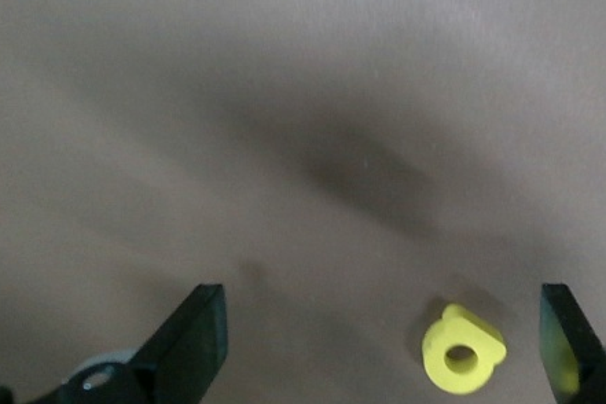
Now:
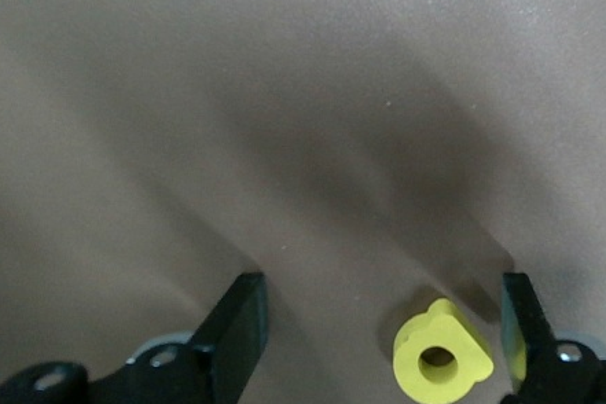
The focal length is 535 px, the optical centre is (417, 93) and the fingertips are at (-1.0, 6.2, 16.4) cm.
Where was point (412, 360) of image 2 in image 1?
[439, 360]
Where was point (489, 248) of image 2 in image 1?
[491, 249]
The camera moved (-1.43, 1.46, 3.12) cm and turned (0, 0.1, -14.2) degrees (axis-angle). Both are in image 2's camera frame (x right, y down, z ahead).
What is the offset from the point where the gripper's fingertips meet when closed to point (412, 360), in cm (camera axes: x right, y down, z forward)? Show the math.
In image 1: (439, 360)
Lens distortion: small
With the camera's turn undone = (439, 360) rotated by (0, -0.1, 14.2) degrees = (372, 357)
Parallax in x = 372 - 412 = -40 px
Pixels from centre = 372 - 417 = -45 px
Depth = (focal length * move right - pixels from centre * move ahead) / parallax = (535 * (-1.43) - (-45) * 3.12) / (-40) = (-765.05 - (-140.4)) / (-40) = -624.65 / (-40) = 15.6 cm
Right of the camera = (x - centre x) * depth / focal length = (412 - 417) * 15.6 / 535 = -0.1 cm
Down from the camera = (y - centre y) * depth / focal length = (360 - 93) * 15.6 / 535 = 7.8 cm
Offset = (right, down, depth) - fingertips = (-0.1, 7.8, 15.6) - (-1.0, 6.2, 16.4) = (0.9, 1.6, -0.8) cm
Is that point where the fingertips would close? maybe
